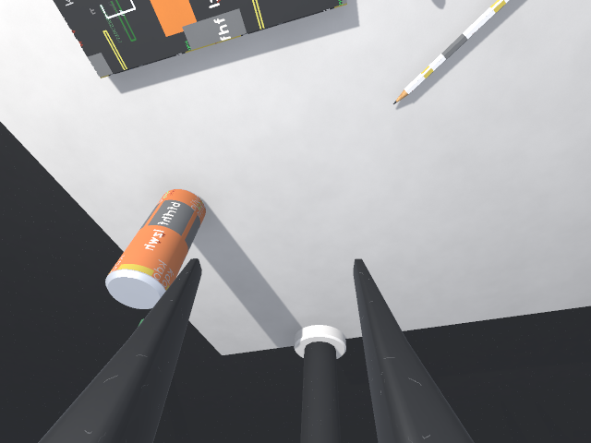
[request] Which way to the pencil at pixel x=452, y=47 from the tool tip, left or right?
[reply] right
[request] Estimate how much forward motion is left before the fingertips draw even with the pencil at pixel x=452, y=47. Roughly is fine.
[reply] 20 cm
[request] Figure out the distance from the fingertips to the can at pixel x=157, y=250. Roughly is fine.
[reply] 20 cm
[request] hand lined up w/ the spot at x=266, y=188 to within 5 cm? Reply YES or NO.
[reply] NO
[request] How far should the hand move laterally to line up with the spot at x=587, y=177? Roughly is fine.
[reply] 31 cm right
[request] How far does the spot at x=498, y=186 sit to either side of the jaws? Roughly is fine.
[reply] 23 cm right
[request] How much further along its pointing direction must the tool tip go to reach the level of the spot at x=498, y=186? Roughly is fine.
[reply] 21 cm
